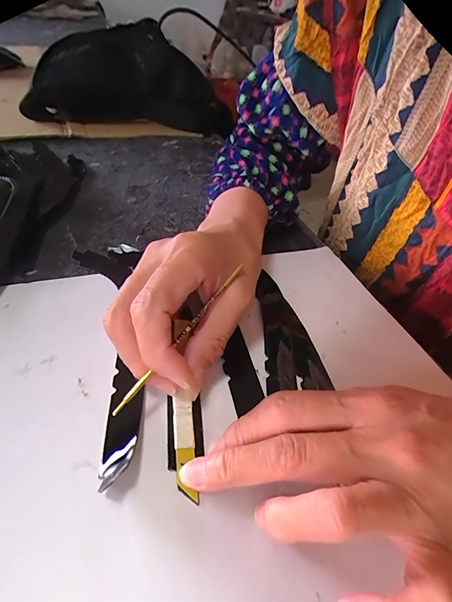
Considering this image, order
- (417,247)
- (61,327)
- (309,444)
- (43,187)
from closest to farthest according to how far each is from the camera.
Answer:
(309,444) < (61,327) < (417,247) < (43,187)

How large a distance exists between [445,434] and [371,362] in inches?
3.45

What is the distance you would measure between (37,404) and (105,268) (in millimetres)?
119

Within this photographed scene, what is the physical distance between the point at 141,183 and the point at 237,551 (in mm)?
359

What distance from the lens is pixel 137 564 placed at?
0.476 ft

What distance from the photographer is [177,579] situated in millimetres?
143

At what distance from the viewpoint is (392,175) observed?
26.5cm

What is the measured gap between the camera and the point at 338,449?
14.4 cm

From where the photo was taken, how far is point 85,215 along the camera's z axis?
0.344 m

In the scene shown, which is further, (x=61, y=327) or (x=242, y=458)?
(x=61, y=327)

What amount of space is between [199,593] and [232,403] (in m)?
0.085

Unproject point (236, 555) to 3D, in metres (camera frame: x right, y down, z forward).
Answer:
(0.004, 0.106, 0.151)

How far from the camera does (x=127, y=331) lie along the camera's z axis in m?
0.177

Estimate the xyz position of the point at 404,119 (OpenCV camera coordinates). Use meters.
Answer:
(0.117, -0.119, 0.238)

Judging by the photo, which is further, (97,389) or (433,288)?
(433,288)

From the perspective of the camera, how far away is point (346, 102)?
0.287 m

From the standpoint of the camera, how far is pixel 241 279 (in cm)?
21.0

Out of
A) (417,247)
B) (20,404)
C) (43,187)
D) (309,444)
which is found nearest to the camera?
(309,444)

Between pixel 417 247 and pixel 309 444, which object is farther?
pixel 417 247

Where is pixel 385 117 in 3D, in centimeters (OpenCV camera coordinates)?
(10.9, -12.6, 24.9)

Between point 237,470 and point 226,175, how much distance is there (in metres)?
0.247

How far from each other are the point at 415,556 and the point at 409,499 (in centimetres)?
1.8

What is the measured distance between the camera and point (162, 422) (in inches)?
7.54
